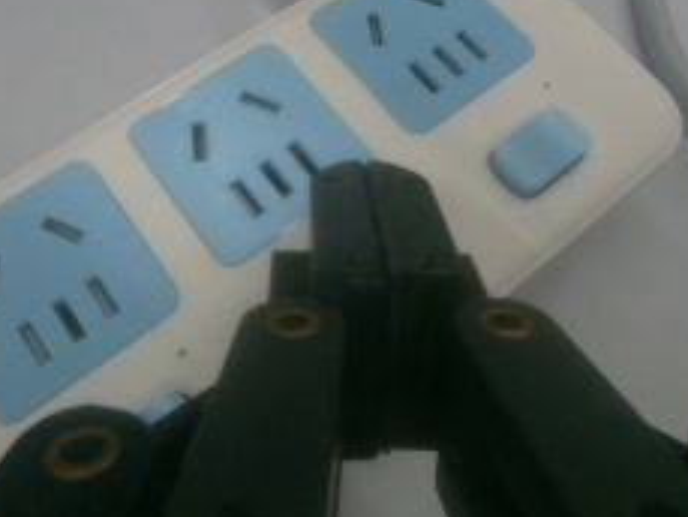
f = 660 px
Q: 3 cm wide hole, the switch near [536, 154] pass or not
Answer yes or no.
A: yes
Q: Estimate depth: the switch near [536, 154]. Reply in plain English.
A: That's 12.0 cm.
